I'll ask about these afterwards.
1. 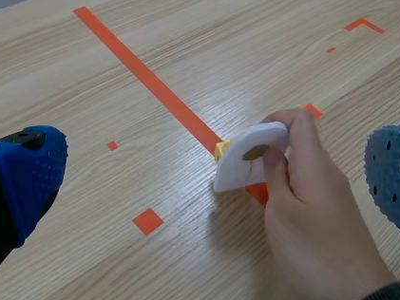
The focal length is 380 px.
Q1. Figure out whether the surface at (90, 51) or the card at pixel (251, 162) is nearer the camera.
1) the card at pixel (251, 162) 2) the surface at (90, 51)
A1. 1

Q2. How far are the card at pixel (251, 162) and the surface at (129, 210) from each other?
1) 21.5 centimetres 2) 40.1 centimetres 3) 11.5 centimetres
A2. 3

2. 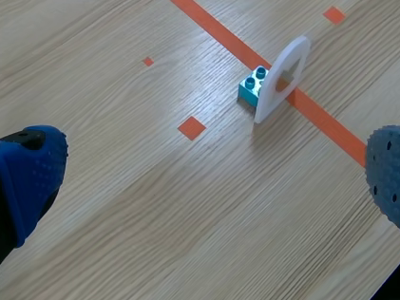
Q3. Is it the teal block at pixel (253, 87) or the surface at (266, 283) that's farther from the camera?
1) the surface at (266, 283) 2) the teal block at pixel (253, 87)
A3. 2

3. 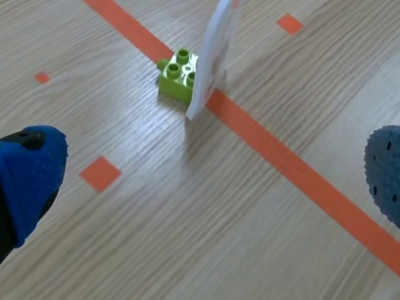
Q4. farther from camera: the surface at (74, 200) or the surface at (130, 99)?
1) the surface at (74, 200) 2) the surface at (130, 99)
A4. 2

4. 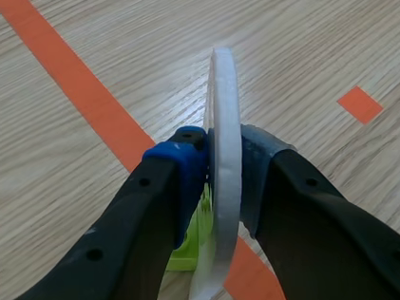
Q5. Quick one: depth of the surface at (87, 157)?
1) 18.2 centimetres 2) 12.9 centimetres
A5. 1

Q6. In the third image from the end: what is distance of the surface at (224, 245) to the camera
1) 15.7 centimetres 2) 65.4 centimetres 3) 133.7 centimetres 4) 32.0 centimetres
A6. 4

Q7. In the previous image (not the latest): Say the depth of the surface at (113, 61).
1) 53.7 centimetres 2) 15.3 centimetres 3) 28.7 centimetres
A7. 3

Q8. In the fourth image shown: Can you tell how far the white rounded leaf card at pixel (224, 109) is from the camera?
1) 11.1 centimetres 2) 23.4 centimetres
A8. 1

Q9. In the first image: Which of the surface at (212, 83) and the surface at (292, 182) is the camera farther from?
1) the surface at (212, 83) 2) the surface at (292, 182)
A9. 1

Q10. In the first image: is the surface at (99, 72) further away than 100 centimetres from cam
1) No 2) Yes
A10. 1

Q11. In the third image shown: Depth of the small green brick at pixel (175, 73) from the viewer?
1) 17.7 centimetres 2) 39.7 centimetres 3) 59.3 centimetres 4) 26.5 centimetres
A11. 4

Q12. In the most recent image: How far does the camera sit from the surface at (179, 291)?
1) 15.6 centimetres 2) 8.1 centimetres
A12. 1

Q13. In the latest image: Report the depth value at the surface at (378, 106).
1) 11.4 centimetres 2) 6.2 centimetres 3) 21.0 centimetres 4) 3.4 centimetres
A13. 3

